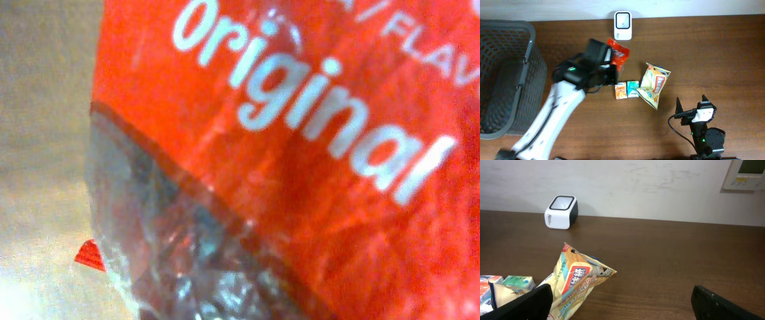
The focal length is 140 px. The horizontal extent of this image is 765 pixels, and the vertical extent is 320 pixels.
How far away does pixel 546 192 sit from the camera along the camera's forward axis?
0.59 metres

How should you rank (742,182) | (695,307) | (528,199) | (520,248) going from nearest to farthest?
(695,307)
(520,248)
(742,182)
(528,199)

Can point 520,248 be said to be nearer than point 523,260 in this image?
No

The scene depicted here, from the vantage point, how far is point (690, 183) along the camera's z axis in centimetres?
53.4

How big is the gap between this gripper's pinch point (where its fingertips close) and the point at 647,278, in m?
0.24

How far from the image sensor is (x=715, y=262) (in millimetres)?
383

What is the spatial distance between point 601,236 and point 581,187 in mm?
239

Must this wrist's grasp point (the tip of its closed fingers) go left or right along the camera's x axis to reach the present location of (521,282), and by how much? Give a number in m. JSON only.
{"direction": "left", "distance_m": 0.185}

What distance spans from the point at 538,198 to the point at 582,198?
0.623 ft

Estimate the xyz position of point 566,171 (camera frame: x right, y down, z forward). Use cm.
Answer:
(-20.7, -25.8, 54.5)

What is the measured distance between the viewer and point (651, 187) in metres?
0.55

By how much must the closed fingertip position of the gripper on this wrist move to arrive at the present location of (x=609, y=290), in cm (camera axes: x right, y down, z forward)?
(-2.4, 7.0, 19.8)

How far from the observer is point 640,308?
0.26m

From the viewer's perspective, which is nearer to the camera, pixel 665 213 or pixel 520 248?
pixel 520 248

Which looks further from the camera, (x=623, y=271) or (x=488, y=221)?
(x=488, y=221)

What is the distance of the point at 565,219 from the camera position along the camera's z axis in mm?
491

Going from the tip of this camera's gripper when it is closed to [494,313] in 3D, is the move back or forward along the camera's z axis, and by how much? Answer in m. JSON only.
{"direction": "back", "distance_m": 0.037}

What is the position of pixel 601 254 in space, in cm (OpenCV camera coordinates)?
(-5.3, 4.2, 39.5)

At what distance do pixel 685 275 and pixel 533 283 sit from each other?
1.067 ft

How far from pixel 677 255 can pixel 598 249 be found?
0.22 metres

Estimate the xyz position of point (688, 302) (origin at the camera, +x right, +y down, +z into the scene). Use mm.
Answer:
(129, 121, 275)

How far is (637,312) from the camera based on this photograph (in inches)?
10.01

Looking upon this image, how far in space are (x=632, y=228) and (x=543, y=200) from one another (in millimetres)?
398

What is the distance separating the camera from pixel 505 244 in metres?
0.42

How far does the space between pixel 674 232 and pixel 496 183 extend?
2.423 feet

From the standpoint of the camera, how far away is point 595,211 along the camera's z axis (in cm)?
61.8

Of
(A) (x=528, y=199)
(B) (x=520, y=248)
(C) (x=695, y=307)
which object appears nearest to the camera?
(C) (x=695, y=307)
